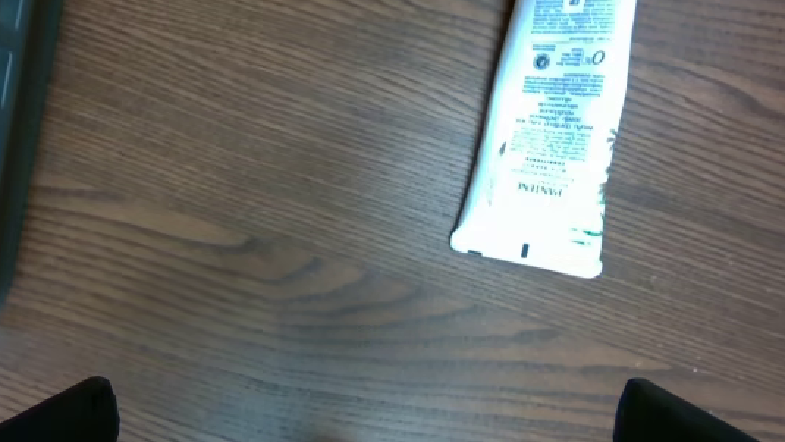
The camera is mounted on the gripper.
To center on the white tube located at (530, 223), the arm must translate right.
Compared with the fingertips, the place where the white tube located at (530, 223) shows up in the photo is higher.
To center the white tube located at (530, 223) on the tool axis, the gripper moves 9 centimetres right and 3 centimetres down.
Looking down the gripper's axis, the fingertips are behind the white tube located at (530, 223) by 15 centimetres.
